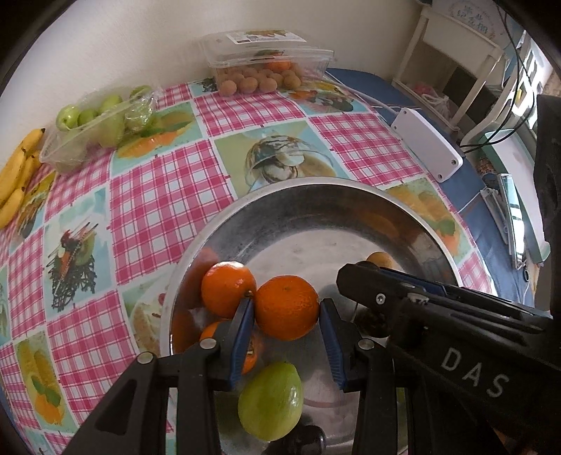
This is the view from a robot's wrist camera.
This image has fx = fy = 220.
Query: Is the spot at pixel (398, 272) nearer to the point the photo was taken from than the spot at pixel (101, 221)? Write 1 for yes and 0 for no.
Result: 1
Query: What's farther from the viewpoint: the spot at pixel (223, 373) or the spot at pixel (297, 356)? Reply in plain English.
Result: When the spot at pixel (223, 373) and the spot at pixel (297, 356) are compared by camera distance, the farther is the spot at pixel (297, 356).
Query: How far is the spot at pixel (295, 222) to the spot at pixel (101, 221)? Reply in plain English.
Result: The straight-line distance between the spot at pixel (295, 222) and the spot at pixel (101, 221) is 19.2 centimetres.
Query: Quick one: depth of the spot at pixel (295, 222)? Reply in plain English.
Result: The camera depth at the spot at pixel (295, 222) is 17.2 centimetres.
Query: In this photo, does the spot at pixel (458, 161) lie less than 9.6 centimetres from the point the shot was taken from? Write 1 for yes and 0 for no.
Result: 0
